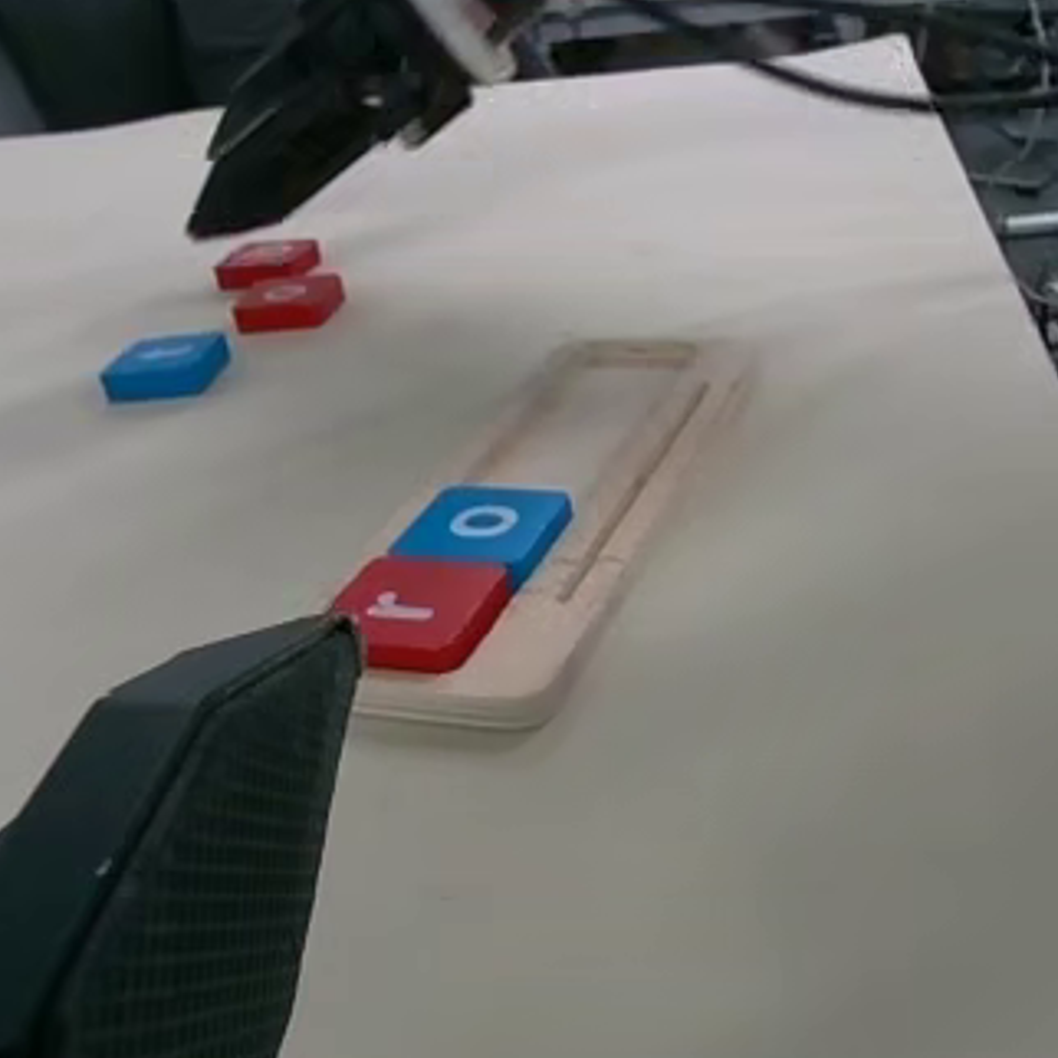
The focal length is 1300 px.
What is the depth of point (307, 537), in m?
0.29
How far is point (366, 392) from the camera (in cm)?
35.9
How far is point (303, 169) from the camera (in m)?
0.43
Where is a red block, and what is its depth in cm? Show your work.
Location: (422, 612)
Opposite edges: (333, 609), (497, 620)
Span in the image = √((497 − 333)² + (620 − 609)²) = 164 px
Real span ≈ 3.2 cm
Distance = focal length × real span / span in the image = 1300 × 3.2 / 164 = 25.4 cm
